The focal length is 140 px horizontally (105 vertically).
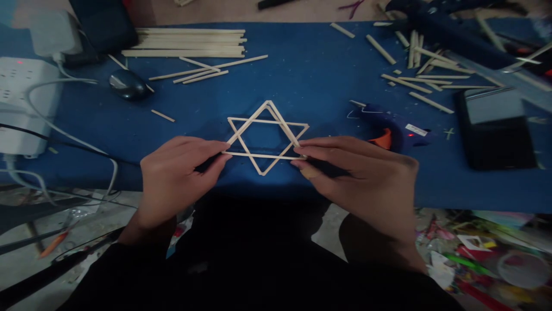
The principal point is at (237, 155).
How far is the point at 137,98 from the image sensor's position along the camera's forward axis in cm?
21.2

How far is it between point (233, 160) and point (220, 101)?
4.91 inches

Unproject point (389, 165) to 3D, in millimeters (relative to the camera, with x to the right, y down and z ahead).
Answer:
(133, 12, 121)

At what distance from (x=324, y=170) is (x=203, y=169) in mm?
154

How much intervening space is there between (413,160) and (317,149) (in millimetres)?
76

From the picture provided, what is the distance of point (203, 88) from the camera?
0.723 ft

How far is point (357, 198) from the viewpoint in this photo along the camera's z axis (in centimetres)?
14.1

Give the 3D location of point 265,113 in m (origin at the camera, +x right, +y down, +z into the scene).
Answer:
(0.046, -0.085, 0.213)

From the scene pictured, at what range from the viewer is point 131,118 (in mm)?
223

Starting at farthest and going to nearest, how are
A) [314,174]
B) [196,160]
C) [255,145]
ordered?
[255,145], [314,174], [196,160]

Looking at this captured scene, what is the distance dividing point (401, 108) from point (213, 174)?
0.31 metres

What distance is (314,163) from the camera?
18.5 centimetres

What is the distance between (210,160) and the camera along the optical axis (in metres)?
0.19

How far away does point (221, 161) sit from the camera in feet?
0.61

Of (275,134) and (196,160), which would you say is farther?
(275,134)

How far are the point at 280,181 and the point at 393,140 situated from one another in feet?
0.56

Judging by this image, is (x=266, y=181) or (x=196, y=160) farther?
(x=266, y=181)

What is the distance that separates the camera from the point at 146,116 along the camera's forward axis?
0.22 metres

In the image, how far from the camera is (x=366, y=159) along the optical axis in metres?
0.13

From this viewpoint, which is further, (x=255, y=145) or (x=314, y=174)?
(x=255, y=145)

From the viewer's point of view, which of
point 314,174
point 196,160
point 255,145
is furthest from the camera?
point 255,145

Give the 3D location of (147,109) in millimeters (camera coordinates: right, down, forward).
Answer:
(-143, -98, 224)

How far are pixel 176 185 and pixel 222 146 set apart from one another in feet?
0.27
